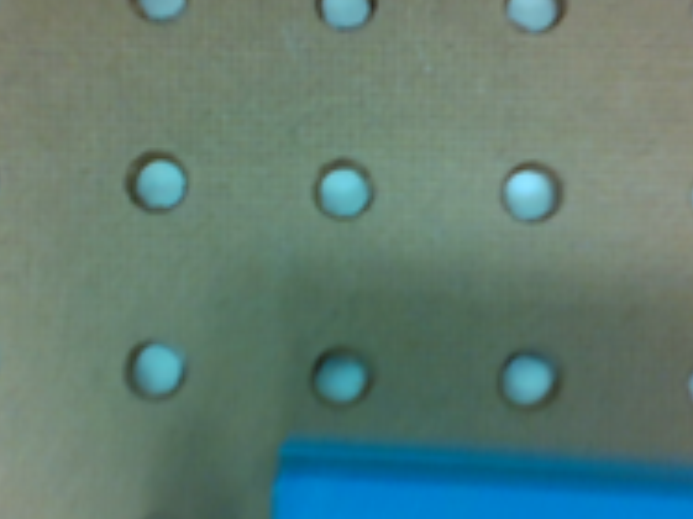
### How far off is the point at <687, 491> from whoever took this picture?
about 13.2 centimeters

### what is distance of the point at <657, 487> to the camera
about 13.2 centimeters

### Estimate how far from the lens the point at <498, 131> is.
about 15.5 centimeters

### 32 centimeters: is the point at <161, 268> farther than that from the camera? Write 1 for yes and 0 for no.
0

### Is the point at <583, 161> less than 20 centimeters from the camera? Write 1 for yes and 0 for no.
1

